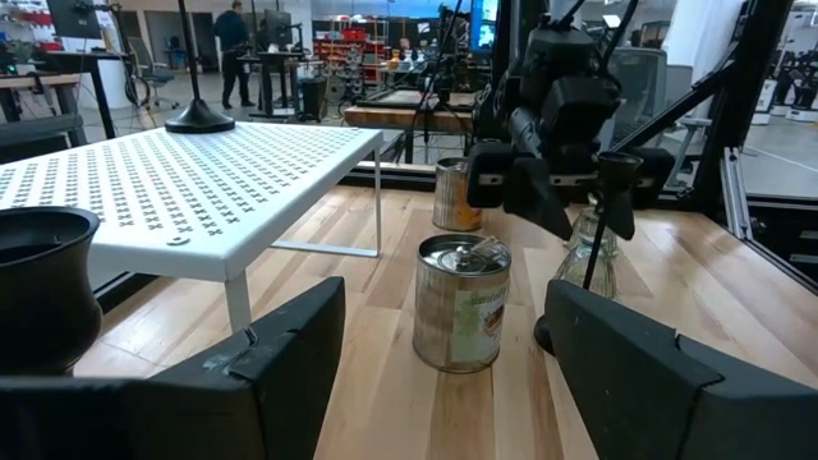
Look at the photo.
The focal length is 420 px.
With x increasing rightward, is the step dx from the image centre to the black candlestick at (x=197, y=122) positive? no
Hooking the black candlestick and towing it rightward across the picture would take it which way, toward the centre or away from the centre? toward the centre
